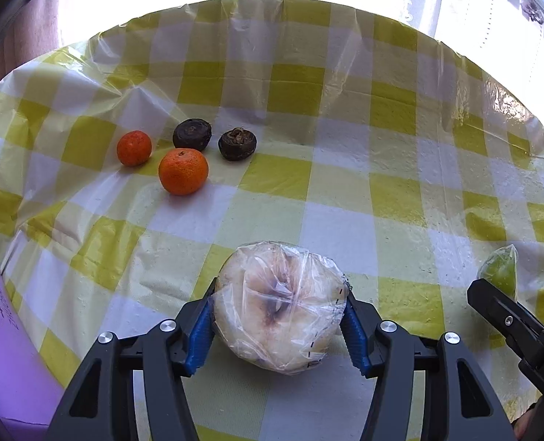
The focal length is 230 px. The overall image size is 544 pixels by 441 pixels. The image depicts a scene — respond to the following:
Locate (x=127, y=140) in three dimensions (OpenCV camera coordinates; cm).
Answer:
(-14.5, -8.1, 18.1)

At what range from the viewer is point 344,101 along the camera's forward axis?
0.208 metres

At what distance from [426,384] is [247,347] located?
75mm

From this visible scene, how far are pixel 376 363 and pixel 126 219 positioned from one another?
190 millimetres

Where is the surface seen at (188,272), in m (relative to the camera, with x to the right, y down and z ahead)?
(-0.053, 0.032, 0.134)

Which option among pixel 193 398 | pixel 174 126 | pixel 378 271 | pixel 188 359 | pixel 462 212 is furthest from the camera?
pixel 174 126

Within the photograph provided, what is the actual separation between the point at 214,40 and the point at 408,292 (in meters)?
0.308

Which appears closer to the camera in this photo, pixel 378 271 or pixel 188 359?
pixel 188 359

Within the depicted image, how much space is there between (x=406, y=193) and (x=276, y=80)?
0.177 m

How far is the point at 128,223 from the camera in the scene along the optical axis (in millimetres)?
155

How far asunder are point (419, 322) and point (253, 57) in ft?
0.934

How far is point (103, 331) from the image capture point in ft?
0.327

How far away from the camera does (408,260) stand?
0.476 feet

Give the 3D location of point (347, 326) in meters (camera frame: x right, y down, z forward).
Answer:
(0.033, 0.047, 0.088)

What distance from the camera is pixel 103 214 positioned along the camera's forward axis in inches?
6.23

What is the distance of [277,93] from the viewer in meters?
0.215

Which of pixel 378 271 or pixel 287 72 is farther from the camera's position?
pixel 287 72

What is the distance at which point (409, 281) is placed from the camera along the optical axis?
0.134 m

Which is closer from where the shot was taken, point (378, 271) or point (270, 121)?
point (378, 271)

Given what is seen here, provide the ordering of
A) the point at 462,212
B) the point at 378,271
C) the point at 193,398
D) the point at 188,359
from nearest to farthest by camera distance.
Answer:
the point at 188,359 < the point at 193,398 < the point at 378,271 < the point at 462,212

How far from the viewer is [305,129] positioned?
22.3cm

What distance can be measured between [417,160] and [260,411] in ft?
0.832

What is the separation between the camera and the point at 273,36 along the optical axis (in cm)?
18.5
